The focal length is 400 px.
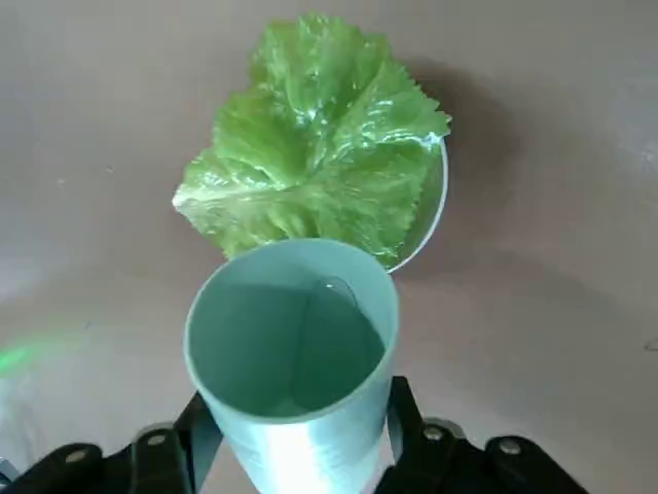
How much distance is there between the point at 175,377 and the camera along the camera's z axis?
0.42m

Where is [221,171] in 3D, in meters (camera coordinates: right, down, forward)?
(-0.061, -0.043, 0.222)

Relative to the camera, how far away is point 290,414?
17.8cm

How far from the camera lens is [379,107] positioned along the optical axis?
0.17 m

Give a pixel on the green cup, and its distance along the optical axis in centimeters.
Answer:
(292, 349), 17.4 centimeters

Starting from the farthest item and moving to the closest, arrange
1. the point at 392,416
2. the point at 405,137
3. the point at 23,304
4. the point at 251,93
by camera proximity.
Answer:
the point at 23,304 > the point at 251,93 > the point at 405,137 > the point at 392,416

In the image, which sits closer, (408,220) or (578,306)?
(408,220)

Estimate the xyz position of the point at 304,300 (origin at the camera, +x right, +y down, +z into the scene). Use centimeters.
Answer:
(-1.0, 2.1, 16.2)

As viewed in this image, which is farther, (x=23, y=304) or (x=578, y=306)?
(x=23, y=304)

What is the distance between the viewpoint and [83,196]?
0.40 m

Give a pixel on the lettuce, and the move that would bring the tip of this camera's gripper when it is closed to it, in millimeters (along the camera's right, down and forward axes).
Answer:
[314, 154], offset (0, -104, 55)

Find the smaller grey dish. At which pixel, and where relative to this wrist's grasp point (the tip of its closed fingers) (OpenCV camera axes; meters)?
(439,210), offset (0.061, -0.073, 0.036)

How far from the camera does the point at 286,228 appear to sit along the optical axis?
23.2 cm

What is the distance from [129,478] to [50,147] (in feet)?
1.39

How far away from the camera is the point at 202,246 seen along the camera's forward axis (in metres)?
0.34

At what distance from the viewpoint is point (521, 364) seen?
0.24m

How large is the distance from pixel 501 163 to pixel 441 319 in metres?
0.10

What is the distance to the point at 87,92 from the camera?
0.35 meters

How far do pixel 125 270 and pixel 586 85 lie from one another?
15.95 inches

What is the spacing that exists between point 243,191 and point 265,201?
0.048 feet
